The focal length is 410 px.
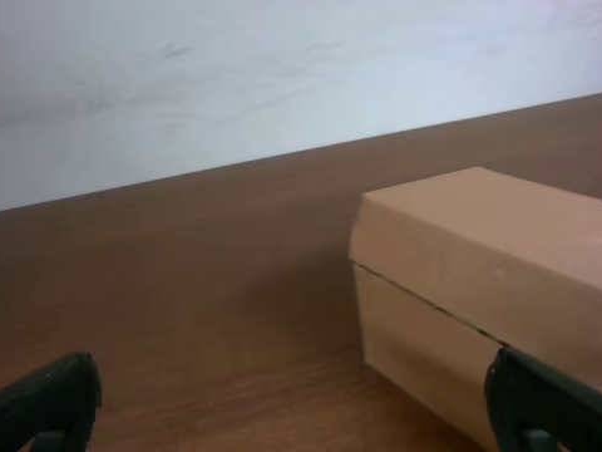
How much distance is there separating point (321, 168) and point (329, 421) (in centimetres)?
37.2

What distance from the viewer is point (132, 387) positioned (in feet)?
0.992

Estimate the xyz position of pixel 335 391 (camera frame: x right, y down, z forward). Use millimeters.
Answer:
(24, 113, 278)

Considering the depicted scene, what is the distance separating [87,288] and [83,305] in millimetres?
27

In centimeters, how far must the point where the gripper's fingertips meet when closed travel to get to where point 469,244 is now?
11.8

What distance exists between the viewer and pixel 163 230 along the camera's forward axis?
1.601 feet

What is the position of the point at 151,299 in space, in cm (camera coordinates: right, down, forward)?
(-14.2, 6.9, 38.4)

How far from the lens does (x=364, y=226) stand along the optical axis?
0.757 ft

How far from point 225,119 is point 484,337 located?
490 millimetres

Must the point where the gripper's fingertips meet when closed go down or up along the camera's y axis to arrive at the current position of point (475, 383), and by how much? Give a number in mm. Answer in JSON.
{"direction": "down", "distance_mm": 48}

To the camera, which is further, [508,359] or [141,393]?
[141,393]

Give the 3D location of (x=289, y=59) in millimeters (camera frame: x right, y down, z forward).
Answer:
(-16, -229, 561)

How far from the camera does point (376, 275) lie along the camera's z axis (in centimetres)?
23.3

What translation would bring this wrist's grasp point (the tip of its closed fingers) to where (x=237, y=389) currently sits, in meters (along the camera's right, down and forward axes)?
(-0.043, 0.082, 0.193)

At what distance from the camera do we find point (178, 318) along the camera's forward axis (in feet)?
1.177

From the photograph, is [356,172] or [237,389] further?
[356,172]

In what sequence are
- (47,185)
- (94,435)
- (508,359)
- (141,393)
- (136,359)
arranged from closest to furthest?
(508,359) < (94,435) < (141,393) < (136,359) < (47,185)

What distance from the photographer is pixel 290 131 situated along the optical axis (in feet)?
2.021

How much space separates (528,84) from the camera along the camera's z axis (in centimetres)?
64.8

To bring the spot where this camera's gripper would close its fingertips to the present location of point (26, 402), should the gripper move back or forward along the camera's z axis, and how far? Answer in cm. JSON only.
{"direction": "back", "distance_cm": 2.5}

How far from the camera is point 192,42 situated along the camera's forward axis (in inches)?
20.77

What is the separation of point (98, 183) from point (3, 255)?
0.164 metres

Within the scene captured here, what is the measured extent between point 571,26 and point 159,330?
2.319 feet

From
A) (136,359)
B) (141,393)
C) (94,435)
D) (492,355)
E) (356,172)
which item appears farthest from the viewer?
(356,172)

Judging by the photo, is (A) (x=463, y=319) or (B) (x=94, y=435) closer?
(A) (x=463, y=319)

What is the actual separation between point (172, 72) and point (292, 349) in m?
0.413

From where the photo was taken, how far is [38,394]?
0.240ft
